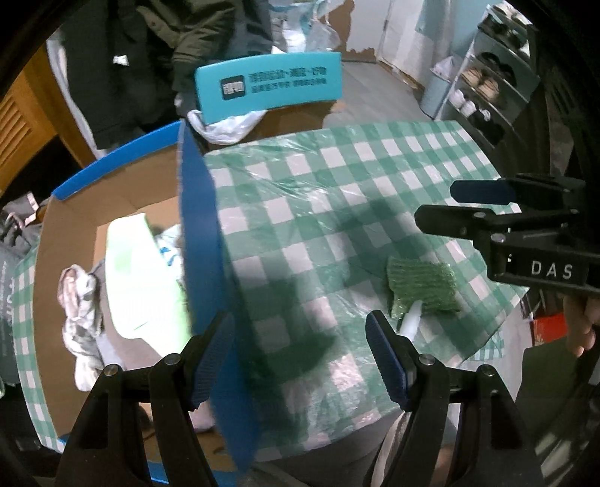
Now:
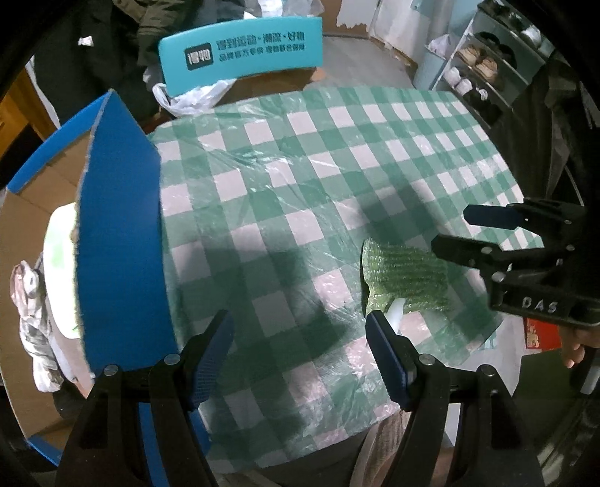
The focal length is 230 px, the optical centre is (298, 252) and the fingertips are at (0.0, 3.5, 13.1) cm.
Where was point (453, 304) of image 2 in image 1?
[460, 306]
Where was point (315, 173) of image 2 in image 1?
[347, 201]
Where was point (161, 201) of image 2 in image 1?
[219, 221]
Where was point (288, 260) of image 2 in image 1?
[329, 272]
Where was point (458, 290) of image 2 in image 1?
[464, 295]
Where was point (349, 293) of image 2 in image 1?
[378, 298]
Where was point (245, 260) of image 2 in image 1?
[295, 272]
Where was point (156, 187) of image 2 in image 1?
[214, 209]
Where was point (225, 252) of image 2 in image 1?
[278, 265]
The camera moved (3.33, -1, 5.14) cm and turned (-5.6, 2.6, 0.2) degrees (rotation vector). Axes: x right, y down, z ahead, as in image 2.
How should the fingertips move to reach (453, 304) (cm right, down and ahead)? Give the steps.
Match in image 1: (460, 306)
Lens distortion: too large to triangulate
Estimated depth ≈ 20.8 cm
Right of the camera ≈ 17.1 cm
Down from the camera ≈ 5.7 cm
Offset = (right, down, depth) − fingertips = (17.1, 5.7, 20.8) − (0.0, 3.5, 13.1) = (17.1, 2.2, 7.7) cm
Between the fingers? no
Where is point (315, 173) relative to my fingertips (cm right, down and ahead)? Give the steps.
Match in image 1: (347, 201)
Lens distortion: small
Corrected for the turn = (347, 201) rotated by (5.6, -2.6, -0.2) degrees = (337, 177)
Shift in x = 337 − 315 = 22 px
Pixels from centre = 337 − 298 = 39 px
Depth = (focal length × move right − pixels from centre × move ahead) / shift = (230 × 3.33 − 39 × 5.14) / 22 = (765.9 − 200.46) / 22 = 565.44 / 22 = 25.7 cm
Right of the camera ≈ 2.0 cm
Down from the camera ≈ -9.3 cm
Offset = (right, down, depth) − fingertips = (2.0, -9.3, 25.7) − (0.0, 3.5, 13.1) = (2.0, -12.8, 12.6) cm
Between the fingers? no
